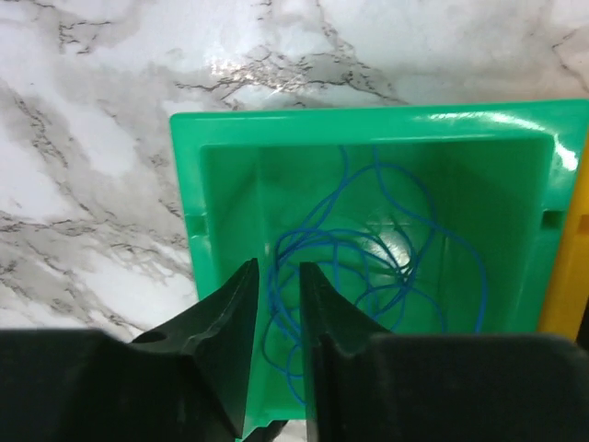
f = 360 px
Input: At what distance from the camera does the green bin at (x=221, y=138) appear? In centimetres, please.
Output: 10.7 cm
Input: How much extra distance from the camera does point (x=291, y=253) have compared with point (x=246, y=245)? In centimetres, please.
Output: 4.0 cm
Input: Camera-to-point (x=312, y=48) range? In centimetres, please.
Output: 16.9 cm
